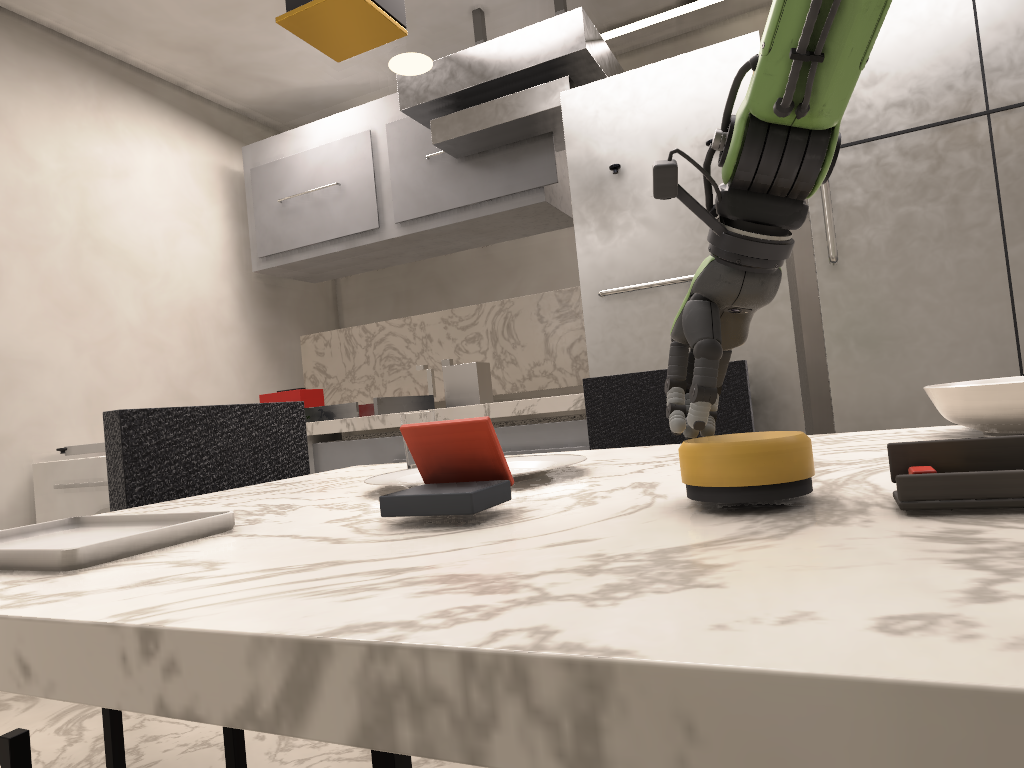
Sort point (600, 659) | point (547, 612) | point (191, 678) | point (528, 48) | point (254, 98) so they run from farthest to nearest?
point (254, 98), point (528, 48), point (191, 678), point (547, 612), point (600, 659)

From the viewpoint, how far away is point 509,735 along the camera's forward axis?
274 mm

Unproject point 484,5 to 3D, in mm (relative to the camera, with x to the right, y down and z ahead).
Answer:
(-145, -1998, 3524)

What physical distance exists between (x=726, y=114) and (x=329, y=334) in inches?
165.64

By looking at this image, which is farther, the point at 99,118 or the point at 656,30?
the point at 656,30

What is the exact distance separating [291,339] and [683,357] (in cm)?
438.8

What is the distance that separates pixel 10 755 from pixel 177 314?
3188mm

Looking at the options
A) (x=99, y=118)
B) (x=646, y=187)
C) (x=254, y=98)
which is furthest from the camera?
(x=254, y=98)

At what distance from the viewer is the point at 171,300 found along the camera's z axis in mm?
3815

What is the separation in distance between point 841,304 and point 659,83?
104.7 cm

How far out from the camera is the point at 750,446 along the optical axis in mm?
513

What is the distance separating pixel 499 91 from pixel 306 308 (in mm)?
2359

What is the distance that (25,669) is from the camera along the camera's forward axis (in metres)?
0.42

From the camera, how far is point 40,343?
315.2cm

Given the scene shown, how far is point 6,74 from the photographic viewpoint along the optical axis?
3.14 m

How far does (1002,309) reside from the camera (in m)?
2.04

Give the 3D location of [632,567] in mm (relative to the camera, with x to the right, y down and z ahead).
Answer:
(70, 107, 389)

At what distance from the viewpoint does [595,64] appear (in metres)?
2.96

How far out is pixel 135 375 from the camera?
3.57m

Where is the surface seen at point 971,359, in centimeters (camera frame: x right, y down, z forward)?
(142.5, -7.6, 207.1)

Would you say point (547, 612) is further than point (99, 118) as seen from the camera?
No

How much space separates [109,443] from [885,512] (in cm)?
127.0

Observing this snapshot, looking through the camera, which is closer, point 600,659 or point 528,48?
point 600,659
